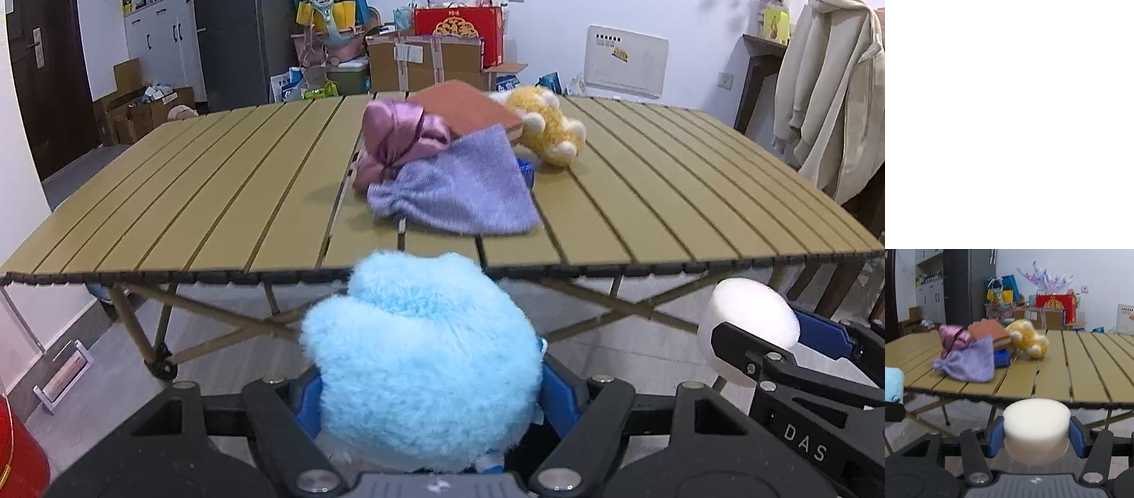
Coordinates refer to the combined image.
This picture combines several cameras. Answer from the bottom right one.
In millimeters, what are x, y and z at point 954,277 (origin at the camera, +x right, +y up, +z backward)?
(-750, 1236, -2241)

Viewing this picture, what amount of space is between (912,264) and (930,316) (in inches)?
47.65

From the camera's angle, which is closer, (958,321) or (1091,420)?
(1091,420)

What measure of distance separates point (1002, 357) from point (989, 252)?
8.209 feet

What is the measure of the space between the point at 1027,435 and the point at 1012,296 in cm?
233.7

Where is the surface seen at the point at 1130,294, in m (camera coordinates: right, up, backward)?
(1.252, 0.857, -1.655)

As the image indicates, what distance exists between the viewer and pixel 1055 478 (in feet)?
0.181

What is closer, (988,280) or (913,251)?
(988,280)

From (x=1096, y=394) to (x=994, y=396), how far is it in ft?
0.520

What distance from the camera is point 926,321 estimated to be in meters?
3.110

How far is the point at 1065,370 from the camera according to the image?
1.221 feet

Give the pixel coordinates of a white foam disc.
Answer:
[1035, 432]

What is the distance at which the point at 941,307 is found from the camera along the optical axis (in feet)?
9.625

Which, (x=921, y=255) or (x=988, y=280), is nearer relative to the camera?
(x=988, y=280)

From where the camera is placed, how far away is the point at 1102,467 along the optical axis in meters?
0.058

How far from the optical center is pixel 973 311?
2.301 meters

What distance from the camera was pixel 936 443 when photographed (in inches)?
3.25

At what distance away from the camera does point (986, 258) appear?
7.408 feet
